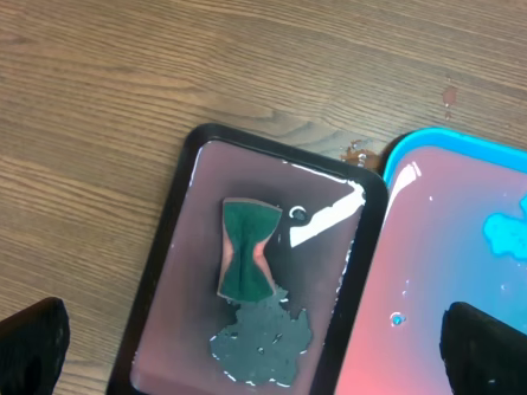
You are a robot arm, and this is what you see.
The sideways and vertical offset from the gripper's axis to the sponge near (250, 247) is 0.4 centimetres to the left and 13.4 centimetres down.
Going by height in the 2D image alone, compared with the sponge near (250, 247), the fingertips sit lower.
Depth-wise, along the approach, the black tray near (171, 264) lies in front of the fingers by 22.6 centimetres.
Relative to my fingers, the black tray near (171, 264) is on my left.
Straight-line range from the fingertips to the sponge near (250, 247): 25.5 centimetres.
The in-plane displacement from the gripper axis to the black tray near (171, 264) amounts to 8.0 centimetres to the left and 16.0 centimetres down.
